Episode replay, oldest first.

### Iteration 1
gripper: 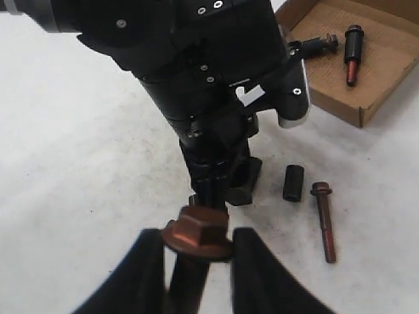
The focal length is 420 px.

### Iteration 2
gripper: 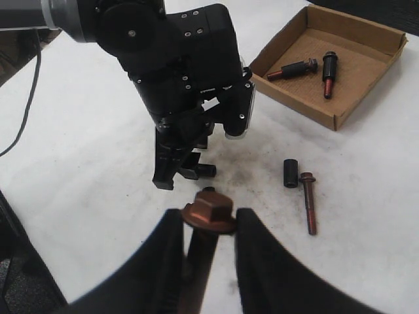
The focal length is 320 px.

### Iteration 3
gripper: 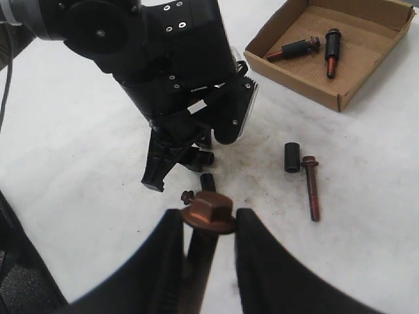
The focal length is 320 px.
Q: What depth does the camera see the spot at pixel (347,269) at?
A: Around 0.330 metres
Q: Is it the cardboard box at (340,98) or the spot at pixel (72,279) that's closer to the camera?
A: The cardboard box at (340,98)
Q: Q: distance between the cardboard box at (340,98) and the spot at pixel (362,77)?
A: Around 0.039 metres
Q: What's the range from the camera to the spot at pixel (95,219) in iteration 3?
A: Around 0.465 metres
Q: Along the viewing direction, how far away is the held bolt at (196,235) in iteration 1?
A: Around 0.109 metres
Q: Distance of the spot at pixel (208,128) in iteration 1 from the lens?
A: Around 0.317 metres
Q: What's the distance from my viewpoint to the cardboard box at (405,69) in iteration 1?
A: Around 0.418 metres
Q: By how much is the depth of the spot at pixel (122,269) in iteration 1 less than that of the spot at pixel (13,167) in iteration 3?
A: 0.483 metres
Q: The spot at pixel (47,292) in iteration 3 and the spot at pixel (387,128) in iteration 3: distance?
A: Around 0.483 metres
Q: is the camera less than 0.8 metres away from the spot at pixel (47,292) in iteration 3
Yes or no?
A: Yes
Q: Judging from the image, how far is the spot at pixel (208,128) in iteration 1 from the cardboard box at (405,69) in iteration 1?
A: Around 0.229 metres
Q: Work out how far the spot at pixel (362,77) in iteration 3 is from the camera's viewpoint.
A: Around 0.384 metres
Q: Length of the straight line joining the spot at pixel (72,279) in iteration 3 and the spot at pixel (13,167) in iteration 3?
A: Around 0.256 metres
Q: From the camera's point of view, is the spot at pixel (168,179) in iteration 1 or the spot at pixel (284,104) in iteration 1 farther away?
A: The spot at pixel (168,179) in iteration 1
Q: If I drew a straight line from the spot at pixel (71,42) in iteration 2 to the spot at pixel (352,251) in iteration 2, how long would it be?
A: Around 0.706 metres
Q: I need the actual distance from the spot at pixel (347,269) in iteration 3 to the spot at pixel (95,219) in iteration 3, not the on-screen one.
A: Around 0.335 metres
